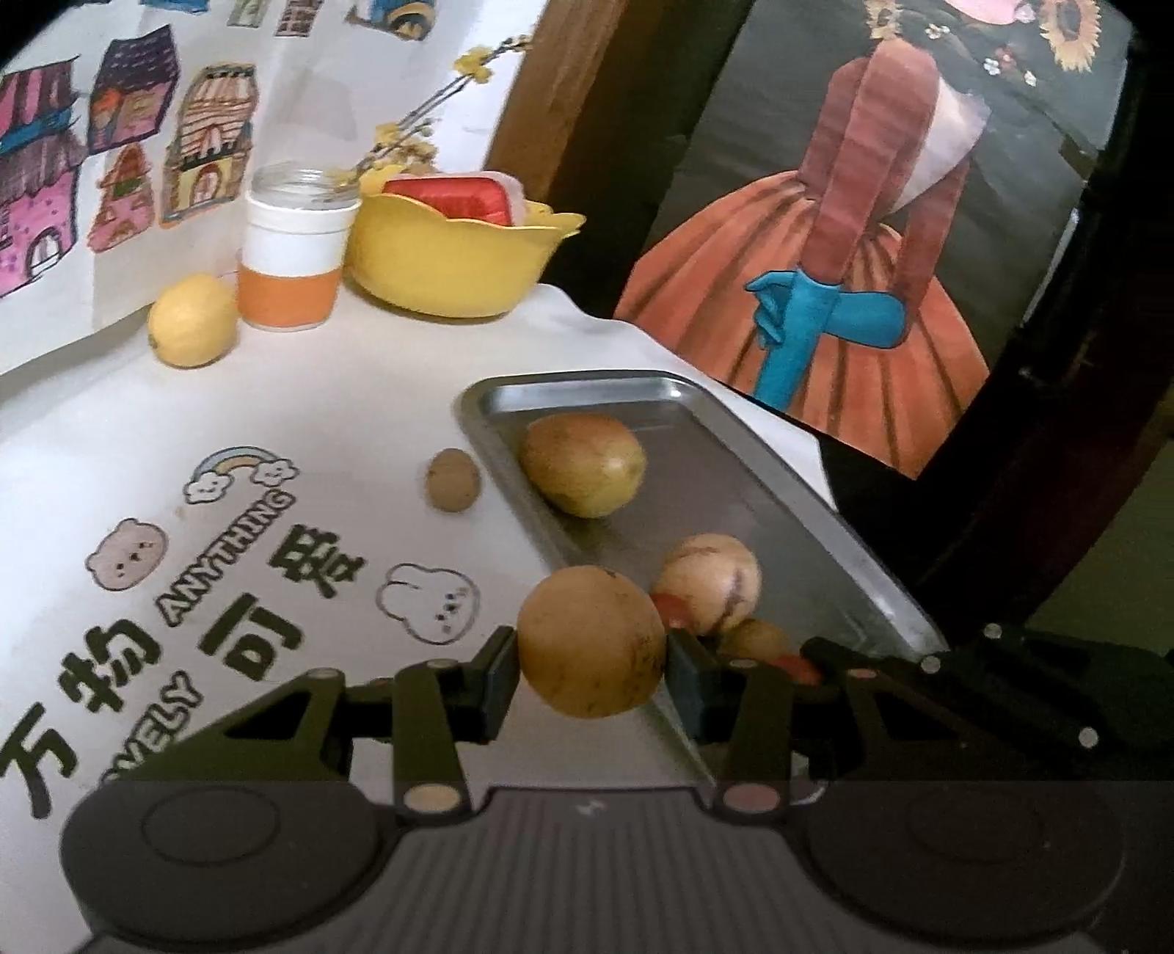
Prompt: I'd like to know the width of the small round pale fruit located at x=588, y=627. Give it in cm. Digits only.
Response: 4

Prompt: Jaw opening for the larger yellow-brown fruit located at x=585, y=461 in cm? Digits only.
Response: 6

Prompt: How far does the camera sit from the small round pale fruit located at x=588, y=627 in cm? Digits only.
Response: 14

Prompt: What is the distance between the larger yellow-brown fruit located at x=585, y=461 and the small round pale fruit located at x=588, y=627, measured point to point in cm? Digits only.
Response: 12

